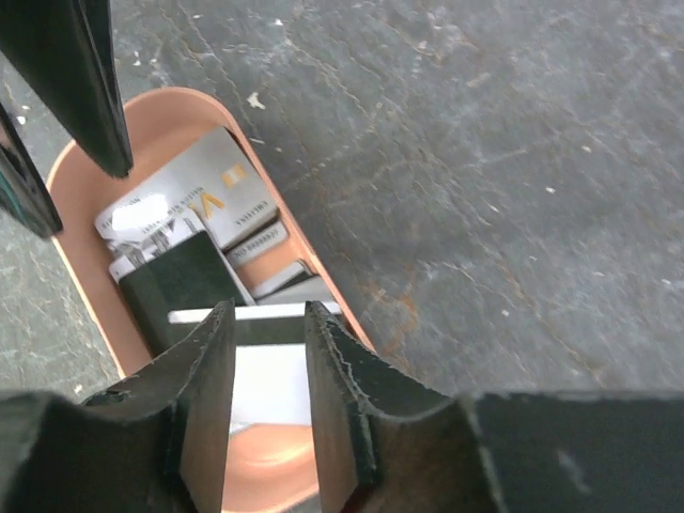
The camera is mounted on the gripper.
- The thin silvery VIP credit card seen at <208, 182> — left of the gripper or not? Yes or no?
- Yes.
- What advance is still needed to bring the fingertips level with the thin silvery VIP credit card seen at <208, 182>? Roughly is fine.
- 4 inches.
